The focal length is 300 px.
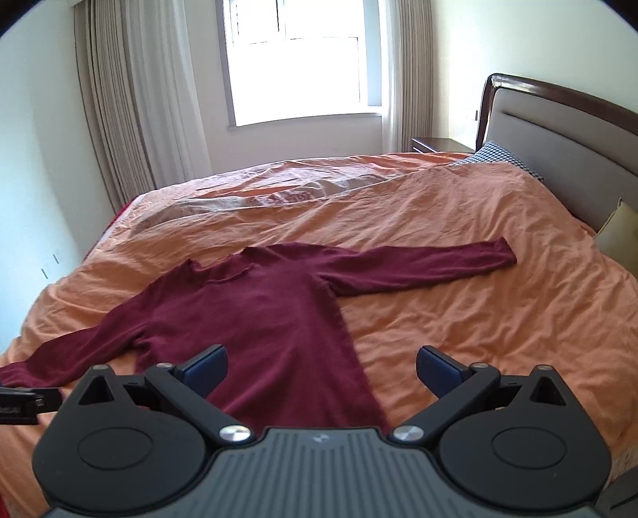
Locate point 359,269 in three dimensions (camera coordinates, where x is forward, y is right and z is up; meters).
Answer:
(0.627, 0.076, 0.023)

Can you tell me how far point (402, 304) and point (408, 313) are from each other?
24 millimetres

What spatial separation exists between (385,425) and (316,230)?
1.706 ft

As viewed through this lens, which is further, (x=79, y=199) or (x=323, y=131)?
(x=323, y=131)

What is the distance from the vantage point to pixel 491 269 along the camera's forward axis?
56.6 centimetres

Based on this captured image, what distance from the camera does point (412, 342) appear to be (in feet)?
1.572

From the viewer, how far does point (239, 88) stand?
2.247 m

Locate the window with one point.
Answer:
[295, 59]

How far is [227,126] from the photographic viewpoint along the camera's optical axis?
7.874 feet

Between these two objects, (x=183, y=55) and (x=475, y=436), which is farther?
(x=183, y=55)

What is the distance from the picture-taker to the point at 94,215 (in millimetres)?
2081

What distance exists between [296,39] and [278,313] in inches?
110.00

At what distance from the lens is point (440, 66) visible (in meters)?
2.051

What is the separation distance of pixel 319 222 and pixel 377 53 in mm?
2675

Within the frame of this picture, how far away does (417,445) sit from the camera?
0.055 m

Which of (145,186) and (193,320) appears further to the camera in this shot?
(145,186)

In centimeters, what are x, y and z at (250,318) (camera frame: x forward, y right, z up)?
(52.2, -13.2, -7.0)

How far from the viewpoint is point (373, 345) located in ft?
1.594
